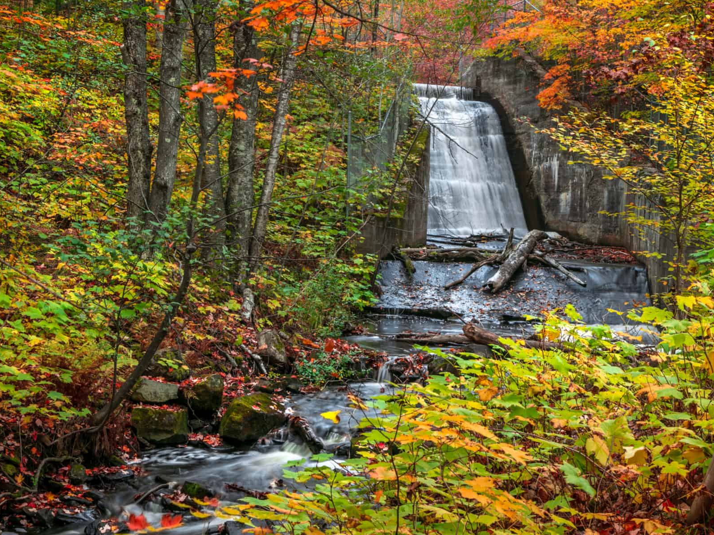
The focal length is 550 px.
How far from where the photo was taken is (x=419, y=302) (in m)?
12.2

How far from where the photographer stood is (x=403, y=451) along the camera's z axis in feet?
9.79

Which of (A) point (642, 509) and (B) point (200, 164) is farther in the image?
(B) point (200, 164)

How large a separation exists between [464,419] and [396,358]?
5.89 m

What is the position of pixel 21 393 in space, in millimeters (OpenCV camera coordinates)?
(-2325, 877, 3981)

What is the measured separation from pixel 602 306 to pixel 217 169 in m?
8.58

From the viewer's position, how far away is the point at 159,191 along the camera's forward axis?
6.50 metres

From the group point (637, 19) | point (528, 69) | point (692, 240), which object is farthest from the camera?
point (528, 69)

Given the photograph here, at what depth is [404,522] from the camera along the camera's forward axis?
227 cm

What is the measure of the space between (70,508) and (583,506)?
141 inches

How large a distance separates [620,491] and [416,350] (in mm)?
6103

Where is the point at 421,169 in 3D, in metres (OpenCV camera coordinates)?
(1.79, -2.74, 15.23)

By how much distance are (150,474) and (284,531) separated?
2652 mm

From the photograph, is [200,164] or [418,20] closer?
[200,164]

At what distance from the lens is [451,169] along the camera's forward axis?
18384 millimetres

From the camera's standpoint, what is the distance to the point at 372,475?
2168 millimetres

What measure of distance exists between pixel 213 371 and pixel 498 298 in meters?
7.58

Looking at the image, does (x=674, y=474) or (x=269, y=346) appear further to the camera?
(x=269, y=346)

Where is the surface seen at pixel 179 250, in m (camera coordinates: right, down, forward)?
(-1.41, -0.13, 4.48)

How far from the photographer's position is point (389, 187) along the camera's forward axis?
12.5 metres

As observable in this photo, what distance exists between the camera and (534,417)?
284cm

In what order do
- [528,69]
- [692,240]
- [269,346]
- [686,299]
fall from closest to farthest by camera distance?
[686,299]
[269,346]
[692,240]
[528,69]

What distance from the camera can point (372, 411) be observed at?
5629 mm
